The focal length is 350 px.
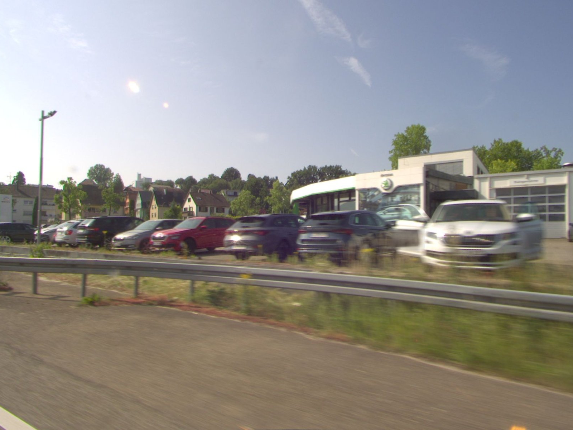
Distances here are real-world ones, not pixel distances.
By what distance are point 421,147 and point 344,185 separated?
4488cm

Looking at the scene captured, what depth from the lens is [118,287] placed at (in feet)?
29.8

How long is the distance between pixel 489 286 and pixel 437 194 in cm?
2214

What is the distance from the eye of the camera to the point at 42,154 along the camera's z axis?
16.6 metres

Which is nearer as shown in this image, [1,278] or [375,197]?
[1,278]

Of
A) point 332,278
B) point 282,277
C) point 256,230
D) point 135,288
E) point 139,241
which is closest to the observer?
point 332,278

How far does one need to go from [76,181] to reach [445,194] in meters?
79.5

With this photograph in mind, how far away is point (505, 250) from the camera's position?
6.07 m

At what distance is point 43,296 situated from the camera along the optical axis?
7700 millimetres

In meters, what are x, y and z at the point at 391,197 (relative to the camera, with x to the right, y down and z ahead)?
(7.23, -1.13, 24.00)

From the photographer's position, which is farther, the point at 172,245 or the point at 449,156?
the point at 449,156

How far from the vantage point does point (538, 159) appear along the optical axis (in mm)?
68077

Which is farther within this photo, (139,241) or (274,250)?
(139,241)

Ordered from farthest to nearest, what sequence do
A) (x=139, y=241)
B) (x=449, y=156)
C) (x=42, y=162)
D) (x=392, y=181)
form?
1. (x=449, y=156)
2. (x=392, y=181)
3. (x=42, y=162)
4. (x=139, y=241)

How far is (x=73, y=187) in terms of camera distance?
7738 cm

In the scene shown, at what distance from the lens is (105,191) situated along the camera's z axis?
75.9 metres

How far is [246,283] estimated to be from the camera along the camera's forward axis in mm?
6327

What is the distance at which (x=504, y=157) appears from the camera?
69.7 metres

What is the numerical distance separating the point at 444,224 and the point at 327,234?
2726mm

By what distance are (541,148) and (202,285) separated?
252 feet

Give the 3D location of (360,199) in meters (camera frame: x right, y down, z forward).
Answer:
(5.36, -1.08, 25.58)

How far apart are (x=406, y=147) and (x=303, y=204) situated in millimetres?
29374

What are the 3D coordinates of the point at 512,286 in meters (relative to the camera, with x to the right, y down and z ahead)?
(3.32, 1.01, 5.10)
